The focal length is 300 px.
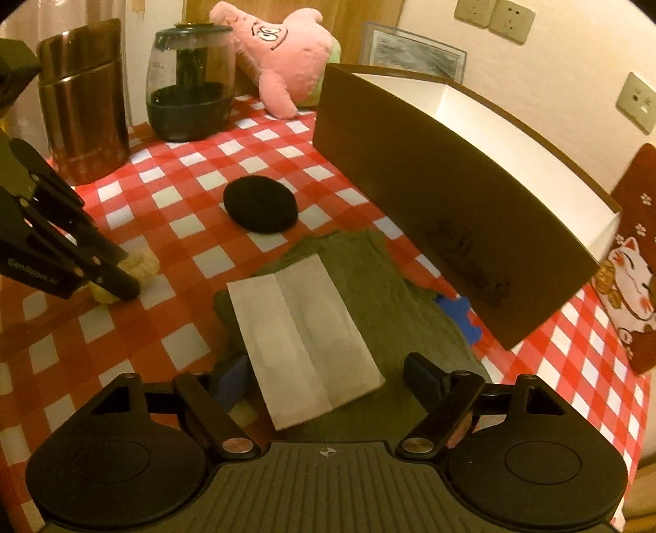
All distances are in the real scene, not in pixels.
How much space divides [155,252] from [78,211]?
0.080 m

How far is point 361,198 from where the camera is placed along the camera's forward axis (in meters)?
0.321

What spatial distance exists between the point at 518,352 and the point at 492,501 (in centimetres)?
24.3

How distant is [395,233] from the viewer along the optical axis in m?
0.295

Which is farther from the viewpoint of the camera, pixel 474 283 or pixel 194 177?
pixel 194 177

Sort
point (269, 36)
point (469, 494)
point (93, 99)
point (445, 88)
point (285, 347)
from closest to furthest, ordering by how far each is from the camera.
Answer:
point (469, 494) → point (285, 347) → point (93, 99) → point (269, 36) → point (445, 88)

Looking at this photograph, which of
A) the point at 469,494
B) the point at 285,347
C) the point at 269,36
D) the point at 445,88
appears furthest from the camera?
the point at 445,88

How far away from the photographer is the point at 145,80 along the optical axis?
324mm

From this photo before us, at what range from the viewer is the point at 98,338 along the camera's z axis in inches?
6.86

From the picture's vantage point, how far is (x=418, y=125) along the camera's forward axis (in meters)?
0.226

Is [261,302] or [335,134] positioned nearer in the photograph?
[261,302]

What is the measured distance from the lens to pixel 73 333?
17.0cm

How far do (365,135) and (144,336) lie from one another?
0.271 metres

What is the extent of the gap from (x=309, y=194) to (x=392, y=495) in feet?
0.985

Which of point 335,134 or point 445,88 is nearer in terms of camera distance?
point 335,134

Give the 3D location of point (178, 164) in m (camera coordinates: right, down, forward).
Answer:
(-0.176, -0.142, 0.315)

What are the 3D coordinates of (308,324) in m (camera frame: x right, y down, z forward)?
(-0.010, 0.022, 0.164)

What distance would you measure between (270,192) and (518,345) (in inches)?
11.07

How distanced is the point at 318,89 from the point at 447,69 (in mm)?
287

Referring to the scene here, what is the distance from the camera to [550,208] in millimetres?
341

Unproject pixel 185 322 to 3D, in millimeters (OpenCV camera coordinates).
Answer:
(-99, 28, 200)

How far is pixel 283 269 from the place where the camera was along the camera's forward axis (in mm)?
185

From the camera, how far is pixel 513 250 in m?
0.196
